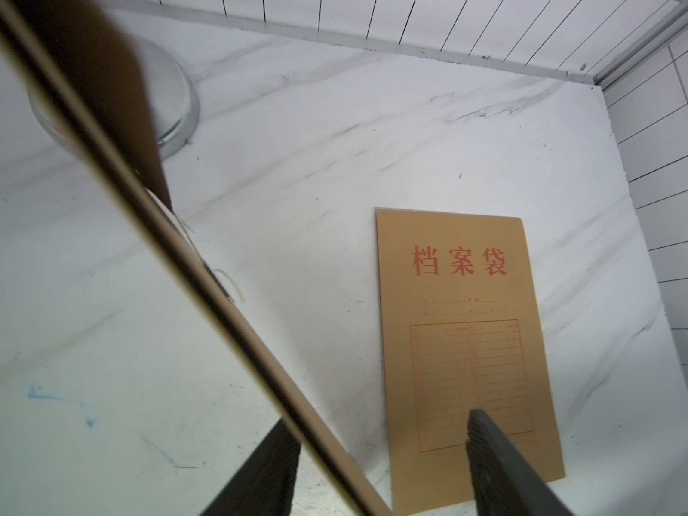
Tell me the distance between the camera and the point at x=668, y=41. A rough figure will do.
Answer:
44 cm
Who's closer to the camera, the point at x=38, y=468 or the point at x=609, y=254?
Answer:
the point at x=38, y=468
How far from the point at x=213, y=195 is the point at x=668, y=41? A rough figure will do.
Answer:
77 cm
